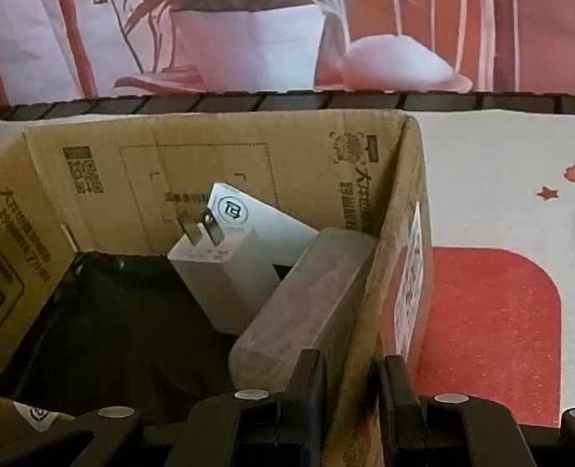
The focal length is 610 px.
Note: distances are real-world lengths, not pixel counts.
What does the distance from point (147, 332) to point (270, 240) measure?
0.247 ft

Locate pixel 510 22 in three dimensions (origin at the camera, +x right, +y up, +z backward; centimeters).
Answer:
(16.4, 15.8, -43.0)

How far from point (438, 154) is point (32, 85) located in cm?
46.5

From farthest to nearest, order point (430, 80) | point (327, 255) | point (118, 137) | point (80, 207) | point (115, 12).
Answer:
point (115, 12)
point (430, 80)
point (80, 207)
point (118, 137)
point (327, 255)

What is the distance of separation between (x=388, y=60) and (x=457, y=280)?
24.2 centimetres

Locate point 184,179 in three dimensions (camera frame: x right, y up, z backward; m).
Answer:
(-0.048, 0.025, -0.291)

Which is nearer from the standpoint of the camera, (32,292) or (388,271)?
(388,271)

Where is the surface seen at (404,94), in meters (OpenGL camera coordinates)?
(0.093, 0.112, -0.490)

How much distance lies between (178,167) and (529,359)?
0.597ft

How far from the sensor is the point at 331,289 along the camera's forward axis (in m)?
0.221

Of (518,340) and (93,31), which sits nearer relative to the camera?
(518,340)

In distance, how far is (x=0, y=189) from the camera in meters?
0.293

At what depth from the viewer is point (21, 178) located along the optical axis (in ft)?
1.006

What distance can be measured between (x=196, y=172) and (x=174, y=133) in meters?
0.021

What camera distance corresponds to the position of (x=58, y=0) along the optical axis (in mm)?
561

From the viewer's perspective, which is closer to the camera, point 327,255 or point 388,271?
point 388,271

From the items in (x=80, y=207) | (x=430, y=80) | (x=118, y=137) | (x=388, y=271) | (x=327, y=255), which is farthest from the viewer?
(x=430, y=80)

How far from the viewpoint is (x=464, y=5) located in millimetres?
435

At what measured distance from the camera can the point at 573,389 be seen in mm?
241

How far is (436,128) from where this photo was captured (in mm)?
430

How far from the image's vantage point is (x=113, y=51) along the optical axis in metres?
0.582

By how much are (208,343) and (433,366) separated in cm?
10.3

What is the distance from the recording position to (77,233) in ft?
1.108
